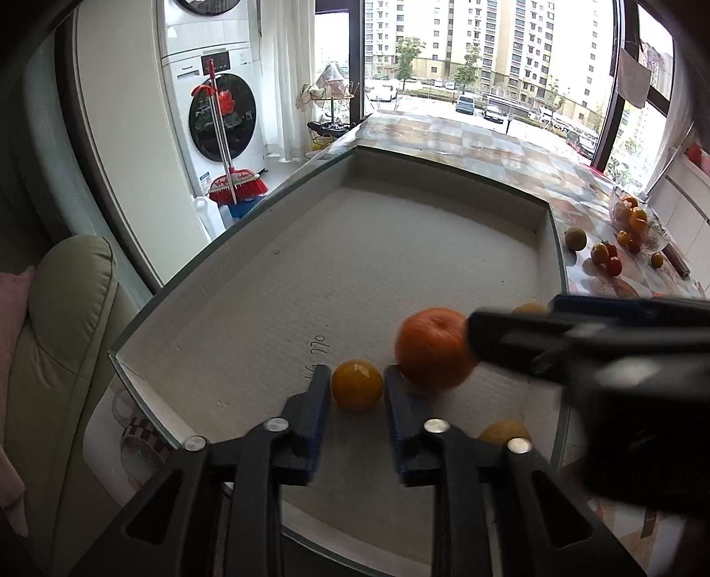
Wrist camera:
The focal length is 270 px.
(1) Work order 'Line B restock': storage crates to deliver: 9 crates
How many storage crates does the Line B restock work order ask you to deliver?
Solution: The work order asks for 9 crates to be delivered.
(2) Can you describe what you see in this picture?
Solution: Your gripper is at a small orange-yellow fruit in a shallow, light-coloured box, with a larger orange fruit beside it, more small fruits on a table, and a washing machine and windows behind.
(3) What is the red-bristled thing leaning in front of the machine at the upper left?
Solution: A broom
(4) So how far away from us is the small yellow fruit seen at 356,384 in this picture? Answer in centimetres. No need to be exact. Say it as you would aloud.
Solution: eleven centimetres
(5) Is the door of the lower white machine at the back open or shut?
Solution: The round door of the lower machine is shut.
